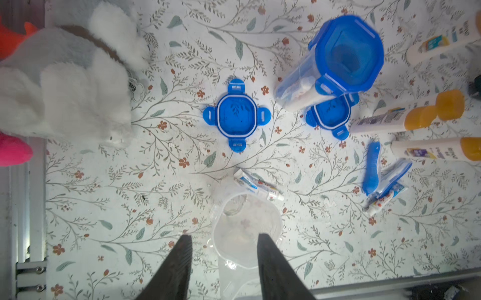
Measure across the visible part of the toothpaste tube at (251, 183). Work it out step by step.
Real span: about 10.2 cm
Edge pixels: (234, 173), (281, 200)
Apparent span = sqrt((281 - 234)^2 + (200 - 173)^2) = 54 px
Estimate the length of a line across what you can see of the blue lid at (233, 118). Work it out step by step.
Real span: about 8.4 cm
Edge pixels: (220, 131), (253, 100)
Apparent span = sqrt((253 - 220)^2 + (131 - 100)^2) = 45 px
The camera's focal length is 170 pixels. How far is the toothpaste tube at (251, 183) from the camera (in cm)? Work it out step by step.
Distance from the camera = focal length * real span / apparent span = 170 * 10.2 / 54 = 32.1 cm
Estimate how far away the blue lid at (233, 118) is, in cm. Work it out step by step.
Distance from the camera = focal length * real span / apparent span = 170 * 8.4 / 45 = 31.7 cm
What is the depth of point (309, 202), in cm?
33.8
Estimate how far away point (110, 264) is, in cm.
29.9
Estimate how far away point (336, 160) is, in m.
0.34
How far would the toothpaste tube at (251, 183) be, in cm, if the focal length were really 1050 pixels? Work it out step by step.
Distance from the camera = focal length * real span / apparent span = 1050 * 10.2 / 54 = 198.3 cm
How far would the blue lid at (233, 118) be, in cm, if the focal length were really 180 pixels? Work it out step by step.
Distance from the camera = focal length * real span / apparent span = 180 * 8.4 / 45 = 33.6 cm
